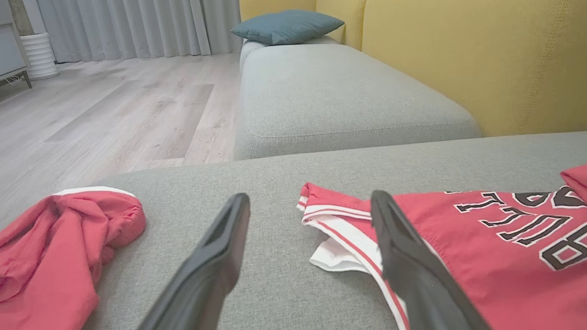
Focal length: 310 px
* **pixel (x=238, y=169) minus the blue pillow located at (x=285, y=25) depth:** -1.20 metres
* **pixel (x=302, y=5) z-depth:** 2.65 metres
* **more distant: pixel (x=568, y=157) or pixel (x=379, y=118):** pixel (x=379, y=118)
